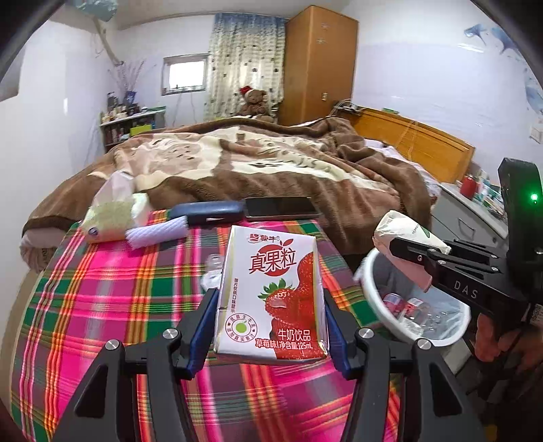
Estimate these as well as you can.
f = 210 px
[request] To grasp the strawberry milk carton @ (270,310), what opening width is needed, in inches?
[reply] Around 1.9 inches across.
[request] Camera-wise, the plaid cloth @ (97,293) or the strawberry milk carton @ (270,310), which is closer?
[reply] the strawberry milk carton
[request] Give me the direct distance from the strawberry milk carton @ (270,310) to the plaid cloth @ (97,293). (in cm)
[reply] I get 29.9 centimetres.
